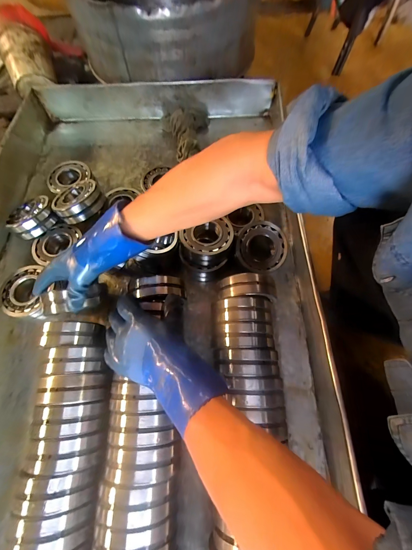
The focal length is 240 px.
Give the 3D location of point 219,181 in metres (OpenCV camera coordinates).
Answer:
(0.016, -0.113, 0.289)

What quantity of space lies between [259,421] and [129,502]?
0.662 ft

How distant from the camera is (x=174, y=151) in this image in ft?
2.470

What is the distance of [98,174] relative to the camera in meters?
0.721

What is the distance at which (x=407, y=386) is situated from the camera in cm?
28.9

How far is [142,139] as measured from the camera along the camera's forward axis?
2.503ft

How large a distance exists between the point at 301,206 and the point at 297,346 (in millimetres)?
332

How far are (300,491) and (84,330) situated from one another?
14.98 inches

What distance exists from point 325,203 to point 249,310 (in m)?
0.225

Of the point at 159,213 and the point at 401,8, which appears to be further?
the point at 401,8

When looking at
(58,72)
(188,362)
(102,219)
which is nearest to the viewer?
(188,362)

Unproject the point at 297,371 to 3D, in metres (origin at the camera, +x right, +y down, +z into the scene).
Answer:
(0.179, 0.189, 0.466)

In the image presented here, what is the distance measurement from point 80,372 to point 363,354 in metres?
0.631

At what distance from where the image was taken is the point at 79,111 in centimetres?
79.6

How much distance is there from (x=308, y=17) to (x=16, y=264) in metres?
2.176

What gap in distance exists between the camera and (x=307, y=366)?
1.534 feet

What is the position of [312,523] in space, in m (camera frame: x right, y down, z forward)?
(0.075, 0.175, 0.169)

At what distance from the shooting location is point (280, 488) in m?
0.187

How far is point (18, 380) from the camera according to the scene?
0.486 m

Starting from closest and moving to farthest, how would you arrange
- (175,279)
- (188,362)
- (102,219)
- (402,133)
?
(402,133) → (188,362) → (102,219) → (175,279)

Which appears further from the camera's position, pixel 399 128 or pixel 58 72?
pixel 58 72

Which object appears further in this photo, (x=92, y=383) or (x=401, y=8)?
(x=401, y=8)

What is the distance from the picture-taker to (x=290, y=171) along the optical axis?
222 millimetres
